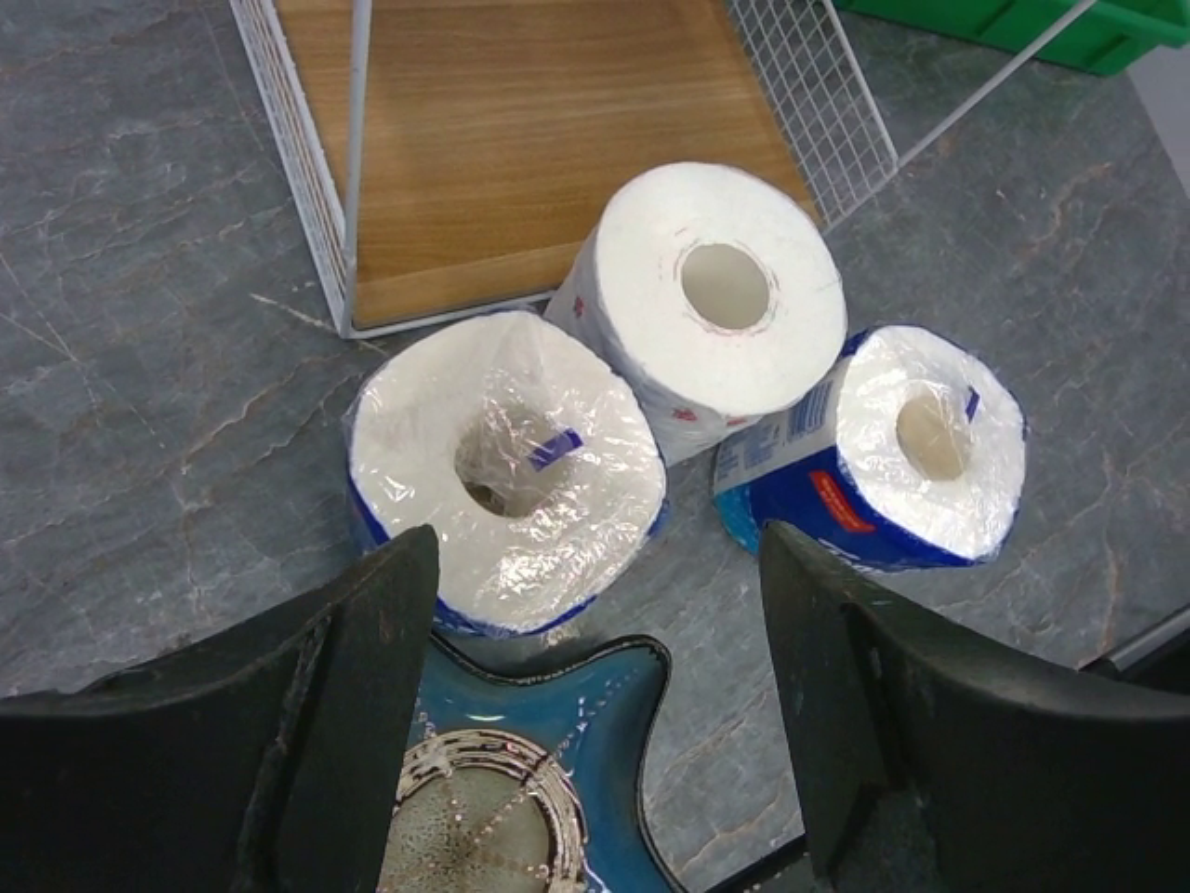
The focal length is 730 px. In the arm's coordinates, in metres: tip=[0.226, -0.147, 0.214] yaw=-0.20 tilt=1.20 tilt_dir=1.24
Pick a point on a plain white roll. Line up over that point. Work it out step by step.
Plain white roll: at (716, 298)
Going straight down, the gripper lands at: (506, 589)
Offset right in the picture ≈ 0.082 m
Offset up in the picture ≈ 0.119 m
Picture right, in the arm's axes = (cos(yaw), sin(yaw)) = (cos(-0.20), sin(-0.20)) = (0.980, -0.199)
Picture up, in the arm's axes = (-sin(yaw), cos(yaw)) = (0.199, 0.980)
Move = offset right · picture right + offset up · picture up = 0.082 · (0.980, -0.199) + 0.119 · (0.199, 0.980) = (0.104, 0.100) m
Target = tip + move = (0.226, -0.147) + (0.104, 0.100) = (0.330, -0.047) m
Length of the move = √(0.104² + 0.100²) = 0.144 m
Lined up to begin with (within 0.02 m)? 0.144 ≥ 0.02, so no
